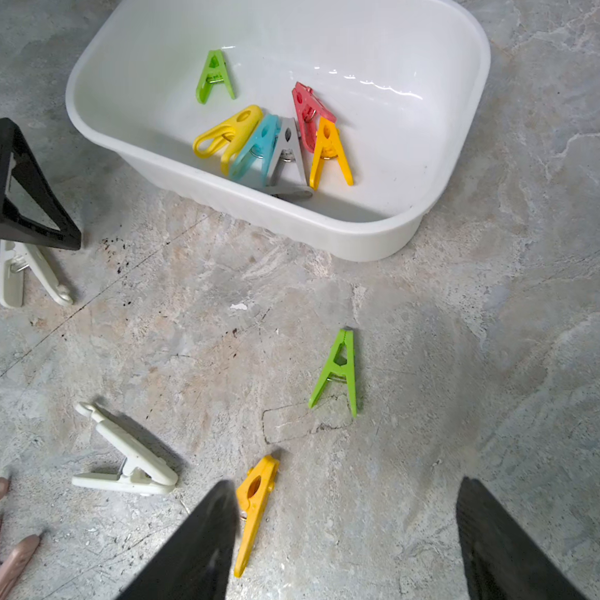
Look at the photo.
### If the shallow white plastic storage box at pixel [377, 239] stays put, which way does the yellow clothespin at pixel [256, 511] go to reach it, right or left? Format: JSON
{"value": "right"}

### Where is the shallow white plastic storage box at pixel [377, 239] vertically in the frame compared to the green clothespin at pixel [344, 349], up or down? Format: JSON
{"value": "up"}

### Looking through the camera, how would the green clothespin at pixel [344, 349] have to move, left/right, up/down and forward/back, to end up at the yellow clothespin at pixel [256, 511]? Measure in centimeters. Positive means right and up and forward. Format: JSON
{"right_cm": -4.8, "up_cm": -7.8, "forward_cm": -3.2}

